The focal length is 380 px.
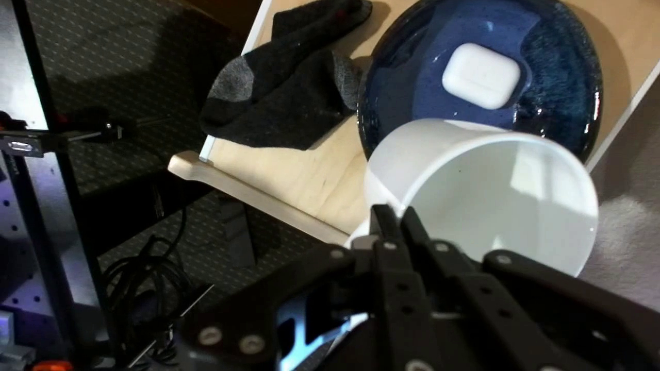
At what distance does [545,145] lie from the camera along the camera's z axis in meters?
0.166

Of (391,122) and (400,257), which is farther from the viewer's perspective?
(391,122)

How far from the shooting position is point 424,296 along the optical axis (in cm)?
9.4

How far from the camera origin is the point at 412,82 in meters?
0.352

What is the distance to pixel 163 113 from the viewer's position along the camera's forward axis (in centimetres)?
112.5

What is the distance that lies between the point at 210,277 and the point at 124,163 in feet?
1.464

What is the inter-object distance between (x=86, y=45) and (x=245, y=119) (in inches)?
41.79

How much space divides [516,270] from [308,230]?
1.005ft

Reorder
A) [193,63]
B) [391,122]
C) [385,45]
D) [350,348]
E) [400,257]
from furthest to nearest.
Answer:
1. [193,63]
2. [391,122]
3. [385,45]
4. [400,257]
5. [350,348]

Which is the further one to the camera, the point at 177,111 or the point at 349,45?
the point at 177,111

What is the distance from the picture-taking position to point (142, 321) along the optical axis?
18.58 inches

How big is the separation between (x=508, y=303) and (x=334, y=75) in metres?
0.264

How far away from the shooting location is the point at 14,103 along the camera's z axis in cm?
35.7

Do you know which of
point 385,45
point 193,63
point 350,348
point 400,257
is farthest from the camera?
point 193,63

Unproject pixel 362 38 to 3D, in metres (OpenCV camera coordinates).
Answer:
(0.029, -0.141, 0.359)

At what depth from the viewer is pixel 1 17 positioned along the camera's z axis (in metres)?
0.339

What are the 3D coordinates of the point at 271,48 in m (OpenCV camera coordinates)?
(-0.053, -0.121, 0.329)

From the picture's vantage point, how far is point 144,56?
1.093m

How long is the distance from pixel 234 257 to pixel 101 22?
78.5 cm

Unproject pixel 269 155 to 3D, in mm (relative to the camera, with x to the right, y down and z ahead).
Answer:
(-65, -33, 394)

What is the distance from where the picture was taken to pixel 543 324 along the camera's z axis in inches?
4.30

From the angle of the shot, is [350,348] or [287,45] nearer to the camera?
[350,348]

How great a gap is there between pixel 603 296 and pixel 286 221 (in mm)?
329
